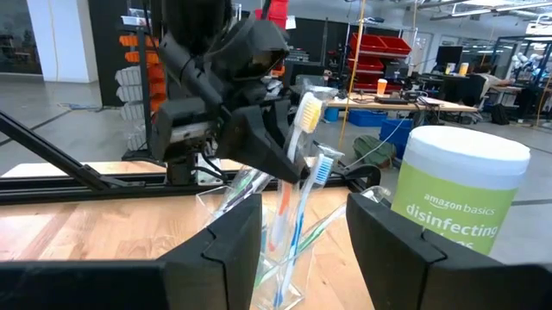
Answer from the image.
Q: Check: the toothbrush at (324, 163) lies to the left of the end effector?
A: no
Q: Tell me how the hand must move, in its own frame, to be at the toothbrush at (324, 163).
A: right: 1.2 in, down: 1.4 in, forward: 5.2 in
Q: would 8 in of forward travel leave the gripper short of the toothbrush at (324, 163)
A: no
